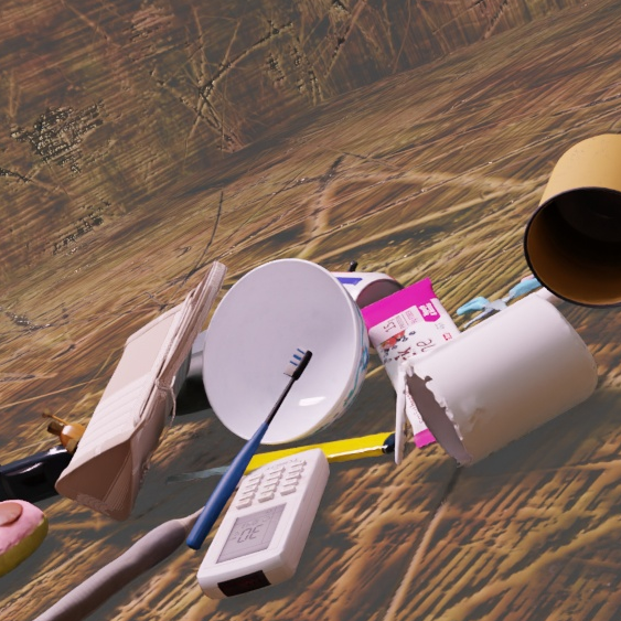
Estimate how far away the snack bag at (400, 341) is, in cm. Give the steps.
Opposite edges: (373, 302), (434, 442)
Actual size across the line of sight ≈ 11.4 cm
Apparent size = √((434 − 373)² + (442 − 302)²) = 153 px
Focal length ≈ 1010 px
Depth = focal length × actual size ÷ apparent size = 1010 × 11.4 ÷ 153 = 75.3 cm
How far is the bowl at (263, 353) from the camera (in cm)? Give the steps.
Opposite edges: (284, 258), (284, 444)
Actual size across the line of sight ≈ 14.7 cm
Apparent size = 444 − 258 = 186 px
Depth = focal length × actual size ÷ apparent size = 1010 × 14.7 ÷ 186 = 79.8 cm
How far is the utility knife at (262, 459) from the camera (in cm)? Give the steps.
Opposite edges: (167, 478), (393, 442)
Actual size across the line of sight ≈ 16.9 cm
Apparent size = √((393 − 167)² + (478 − 442)²) = 229 px
Depth = focal length × actual size ÷ apparent size = 1010 × 16.9 ÷ 229 = 74.5 cm
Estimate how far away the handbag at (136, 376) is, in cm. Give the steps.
Opposite edges: (217, 261), (92, 510)
Actual size across the line of sight ≈ 21.8 cm
Apparent size = √((217 − 92)² + (510 − 261)²) = 279 px
Depth = focal length × actual size ÷ apparent size = 1010 × 21.8 ÷ 279 = 78.9 cm
